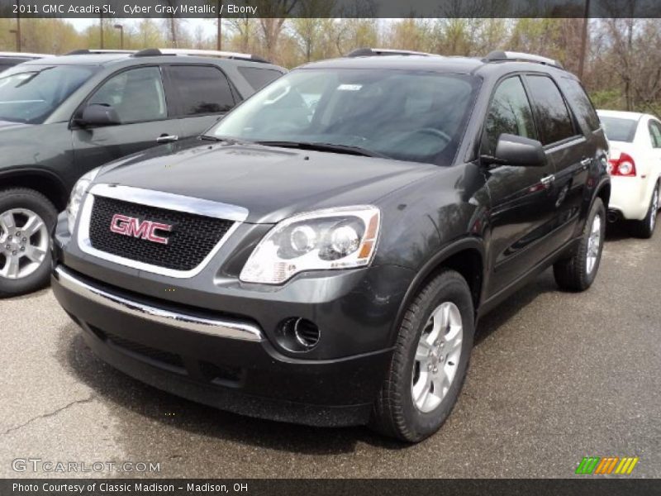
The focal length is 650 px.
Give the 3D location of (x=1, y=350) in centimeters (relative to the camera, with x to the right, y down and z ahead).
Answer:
(-199, 62, 394)

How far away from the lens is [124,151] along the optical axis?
555 centimetres

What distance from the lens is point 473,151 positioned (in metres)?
3.53

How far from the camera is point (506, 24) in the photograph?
32.8 metres

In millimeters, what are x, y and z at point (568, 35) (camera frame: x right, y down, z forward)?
(11633, -10379, 32000)

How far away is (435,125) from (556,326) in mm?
2059

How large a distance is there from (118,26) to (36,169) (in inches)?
1810

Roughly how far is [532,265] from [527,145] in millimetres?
1168

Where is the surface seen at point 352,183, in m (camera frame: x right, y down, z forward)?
(0.10, -0.29, 3.00)

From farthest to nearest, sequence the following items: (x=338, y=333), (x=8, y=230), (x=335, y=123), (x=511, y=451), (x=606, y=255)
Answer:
(x=606, y=255), (x=8, y=230), (x=335, y=123), (x=511, y=451), (x=338, y=333)

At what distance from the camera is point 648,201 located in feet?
26.2

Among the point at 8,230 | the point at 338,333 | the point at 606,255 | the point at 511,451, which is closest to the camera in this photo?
the point at 338,333

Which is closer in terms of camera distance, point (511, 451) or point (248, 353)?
point (248, 353)

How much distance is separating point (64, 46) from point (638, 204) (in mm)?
58256

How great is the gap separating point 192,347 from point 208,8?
2832 centimetres

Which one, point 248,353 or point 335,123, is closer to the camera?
point 248,353

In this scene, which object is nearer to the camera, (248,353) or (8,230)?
(248,353)

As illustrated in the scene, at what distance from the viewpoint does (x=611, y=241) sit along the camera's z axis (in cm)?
823

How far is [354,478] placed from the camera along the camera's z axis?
2848mm

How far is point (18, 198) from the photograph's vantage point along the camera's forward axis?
191 inches

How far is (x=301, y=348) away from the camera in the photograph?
2.61 metres

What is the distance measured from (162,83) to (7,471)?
4.19 metres

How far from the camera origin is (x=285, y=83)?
455 cm
